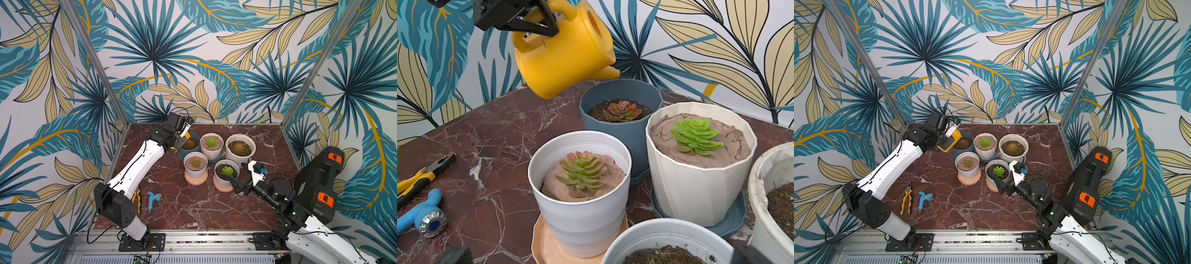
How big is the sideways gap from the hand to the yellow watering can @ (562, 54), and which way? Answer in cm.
5.4 centimetres to the left
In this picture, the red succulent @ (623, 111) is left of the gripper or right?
right
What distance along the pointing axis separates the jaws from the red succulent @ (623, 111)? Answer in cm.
33.9 centimetres
